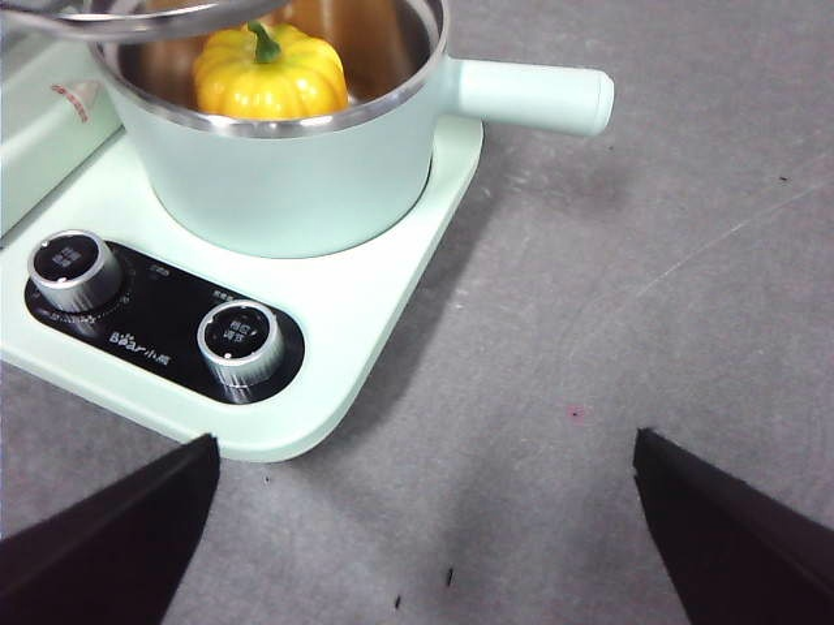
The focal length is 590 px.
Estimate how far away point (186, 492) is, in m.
0.107
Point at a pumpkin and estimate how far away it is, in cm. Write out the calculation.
Position in the image: (270, 73)
Opposite edges: (193, 71), (343, 71)
Size in the image = 343 - 193 = 150 px
True size ≈ 7.4 cm
Distance from the camera = focal length * true size / size in the image = 590 * 7.4 / 150 = 29.1 cm
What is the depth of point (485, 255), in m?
0.379
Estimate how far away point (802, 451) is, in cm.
32.4
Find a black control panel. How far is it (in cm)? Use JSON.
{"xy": [163, 322], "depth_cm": 27.0}
